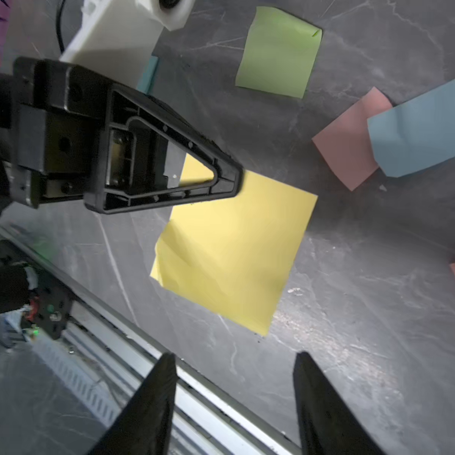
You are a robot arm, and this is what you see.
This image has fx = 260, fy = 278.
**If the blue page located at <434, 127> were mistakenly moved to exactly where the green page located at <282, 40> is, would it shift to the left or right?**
left

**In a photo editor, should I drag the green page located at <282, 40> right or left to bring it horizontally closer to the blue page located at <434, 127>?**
right

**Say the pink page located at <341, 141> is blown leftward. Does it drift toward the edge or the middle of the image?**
the middle

